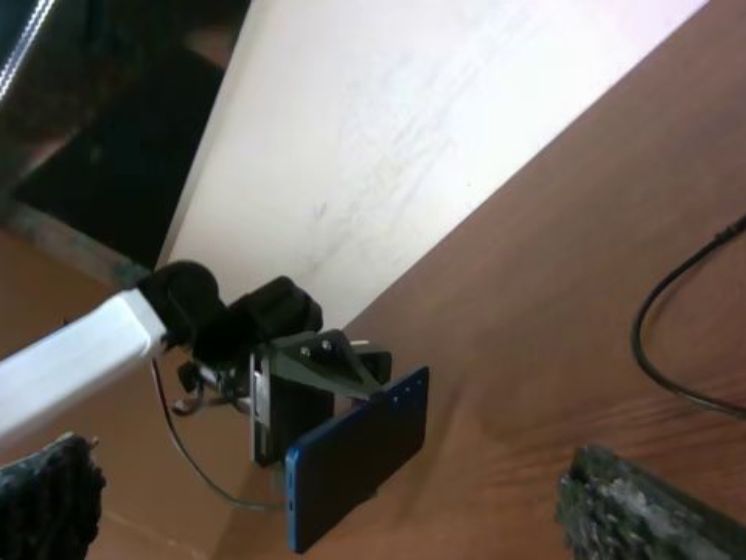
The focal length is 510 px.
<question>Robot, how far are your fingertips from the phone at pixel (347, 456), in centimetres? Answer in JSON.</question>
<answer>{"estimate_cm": 24.6}</answer>
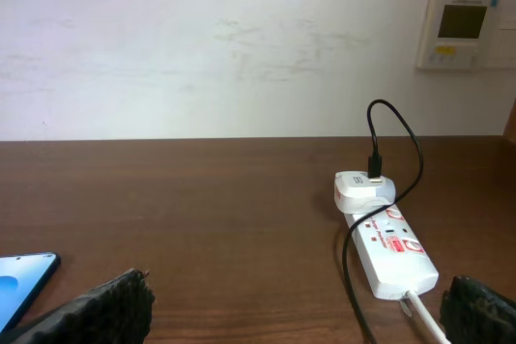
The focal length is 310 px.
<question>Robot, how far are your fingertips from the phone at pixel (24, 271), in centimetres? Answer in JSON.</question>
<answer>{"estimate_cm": 33.7}</answer>
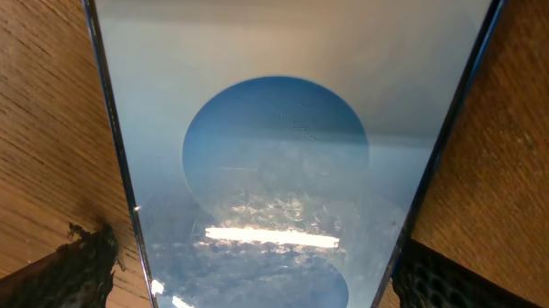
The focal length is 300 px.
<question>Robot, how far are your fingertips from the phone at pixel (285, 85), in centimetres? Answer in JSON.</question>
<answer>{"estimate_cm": 5.6}</answer>
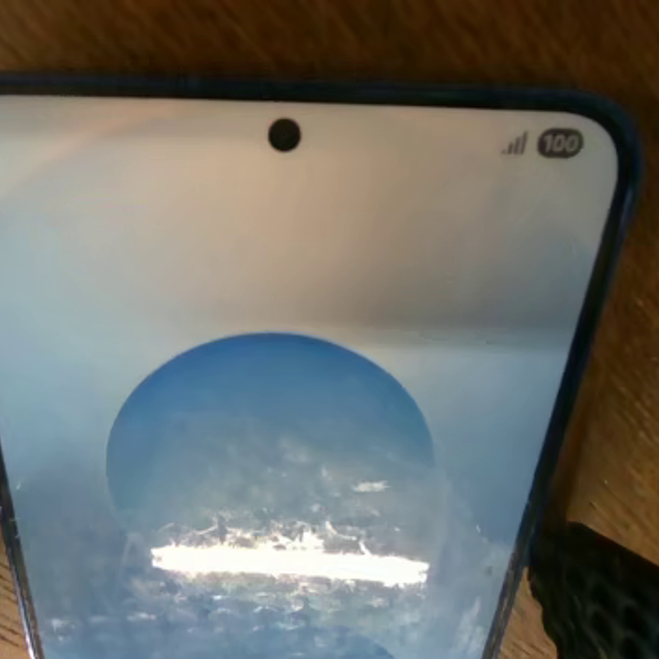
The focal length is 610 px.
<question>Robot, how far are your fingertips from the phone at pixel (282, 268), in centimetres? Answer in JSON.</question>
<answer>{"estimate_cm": 4.7}</answer>
